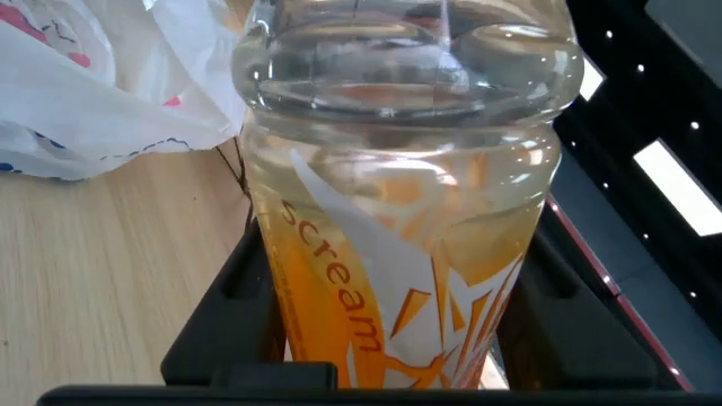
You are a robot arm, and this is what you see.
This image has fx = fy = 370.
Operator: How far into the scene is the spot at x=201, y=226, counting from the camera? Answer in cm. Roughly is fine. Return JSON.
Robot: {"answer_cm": 32}
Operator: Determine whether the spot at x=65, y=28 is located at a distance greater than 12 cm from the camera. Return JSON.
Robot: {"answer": true}
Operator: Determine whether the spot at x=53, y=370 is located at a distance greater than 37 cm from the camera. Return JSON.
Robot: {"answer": false}
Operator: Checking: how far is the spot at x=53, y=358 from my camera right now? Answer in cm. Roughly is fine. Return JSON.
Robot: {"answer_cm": 16}
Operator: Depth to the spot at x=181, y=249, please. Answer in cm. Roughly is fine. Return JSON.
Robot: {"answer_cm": 28}
